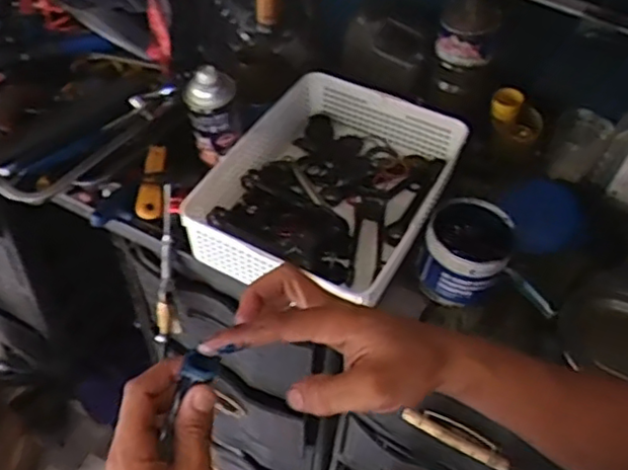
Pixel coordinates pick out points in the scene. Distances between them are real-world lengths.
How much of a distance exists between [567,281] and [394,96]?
1.069ft

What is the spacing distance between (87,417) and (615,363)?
1184mm

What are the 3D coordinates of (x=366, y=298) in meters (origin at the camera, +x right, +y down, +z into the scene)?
(0.054, 0.066, 0.685)

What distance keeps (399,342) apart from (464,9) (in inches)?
21.29

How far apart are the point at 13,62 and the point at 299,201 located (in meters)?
0.44

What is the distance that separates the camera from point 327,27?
3.082 ft

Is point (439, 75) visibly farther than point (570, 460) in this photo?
Yes

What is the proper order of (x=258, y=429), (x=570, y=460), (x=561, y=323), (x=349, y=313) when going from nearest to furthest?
(x=349, y=313), (x=570, y=460), (x=561, y=323), (x=258, y=429)

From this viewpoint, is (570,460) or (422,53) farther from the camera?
(422,53)

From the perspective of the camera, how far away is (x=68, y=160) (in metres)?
0.88

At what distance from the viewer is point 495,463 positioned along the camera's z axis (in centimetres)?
79.5

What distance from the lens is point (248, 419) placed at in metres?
1.08

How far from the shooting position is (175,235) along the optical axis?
32.05 inches

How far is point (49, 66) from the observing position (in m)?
0.92

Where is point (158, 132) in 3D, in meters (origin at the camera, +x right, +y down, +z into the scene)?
(-0.220, -0.145, 0.934)

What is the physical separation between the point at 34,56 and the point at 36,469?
96.3 cm

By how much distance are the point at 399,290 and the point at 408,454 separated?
260 millimetres

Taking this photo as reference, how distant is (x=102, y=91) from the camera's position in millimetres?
907

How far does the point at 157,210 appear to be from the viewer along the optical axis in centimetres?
84.6

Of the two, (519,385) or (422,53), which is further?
(422,53)

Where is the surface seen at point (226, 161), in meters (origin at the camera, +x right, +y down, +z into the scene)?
(-0.109, -0.092, 0.826)

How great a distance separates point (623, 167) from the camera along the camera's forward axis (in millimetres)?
864

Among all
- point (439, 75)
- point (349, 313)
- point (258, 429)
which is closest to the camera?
point (349, 313)
